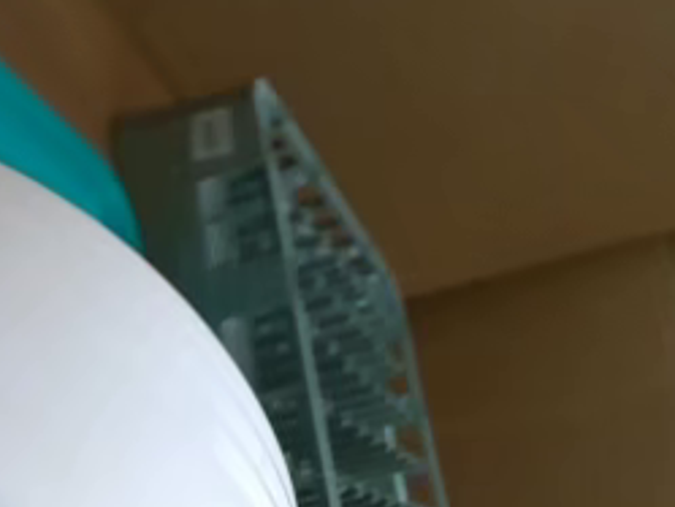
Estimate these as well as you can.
- depth reading for point <139, 237>: 22.0 inches.
- point <630, 443> camera depth: 43.0 inches.
- point <475, 204>/point <98, 131> closer to camera: Point <98, 131>.
- point <559, 296> depth estimate: 46.0 inches.
- point <310, 356> distance from viewpoint: 20.4 inches.
- est. distance point <139, 237> to point <372, 397>: 15.3 inches.
- point <372, 397> z distance from camera: 34.5 inches.
- true distance point <630, 443> to point <475, 204>: 14.5 inches.
